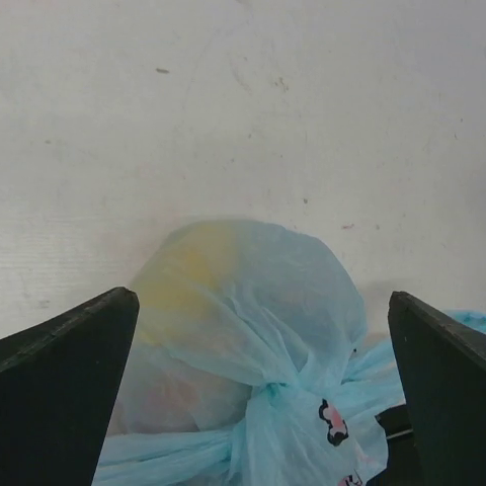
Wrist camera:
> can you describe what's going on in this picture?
a knotted, see-through light blue bag sits at the bottom of the view, with something yellow and something pinkish showing through it. two dark gripper fingers reach in from the left and right edges. the surface behind is pale and dotted with small dark specks and scuffs.
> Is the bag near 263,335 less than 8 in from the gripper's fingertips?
Yes.
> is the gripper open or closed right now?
it's open, with a wide gap between the two fingers.
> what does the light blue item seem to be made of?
thin, see-through plastic
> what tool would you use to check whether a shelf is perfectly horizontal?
a spirit level
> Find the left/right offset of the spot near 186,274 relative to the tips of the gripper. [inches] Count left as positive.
+2.4
